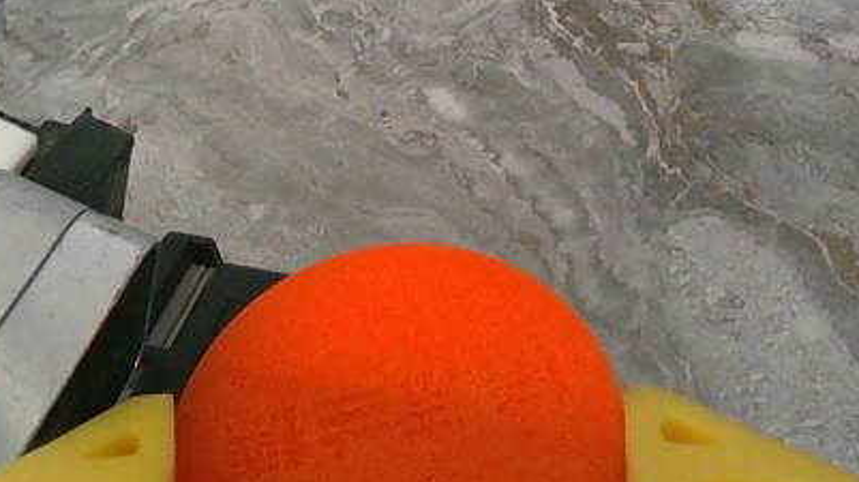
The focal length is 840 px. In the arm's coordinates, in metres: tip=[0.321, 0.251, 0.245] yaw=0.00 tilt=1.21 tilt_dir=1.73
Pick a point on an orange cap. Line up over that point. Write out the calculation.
Orange cap: pixel (399, 431)
Going straight down, the gripper lands at: (395, 448)
Offset right in the picture ≈ 0.007 m
Offset up in the picture ≈ -0.005 m (measured in the arm's xy plane; from this camera angle, the point appears above the landing spot)
Picture right, in the arm's axes = (cos(yaw), sin(yaw)) = (cos(0.00), sin(0.00)) = (1.000, 0.000)
Picture up, in the arm's axes = (-sin(yaw), cos(yaw)) = (0.000, 1.000)
Move = offset right × picture right + offset up × picture up = 0.007 × (1.000, 0.000) + (-0.005) × (0.000, 1.000) = (0.007, -0.005) m
New position = tip + move = (0.321, 0.251) + (0.007, -0.005) = (0.328, 0.246) m
Length of the move = √(0.007² + (-0.005)²) = 0.009 m
Lined up before the move (within 0.02 m)? 0.009 < 0.02, so yes
